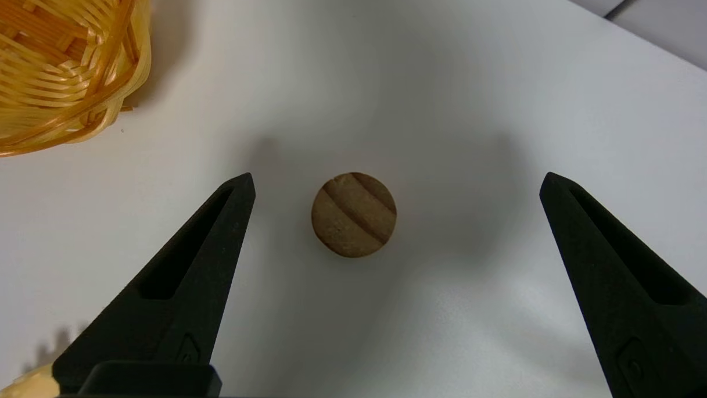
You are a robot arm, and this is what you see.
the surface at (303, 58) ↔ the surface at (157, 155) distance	8.1cm.
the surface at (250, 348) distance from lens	17.0cm.
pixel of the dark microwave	Dark microwave not found.
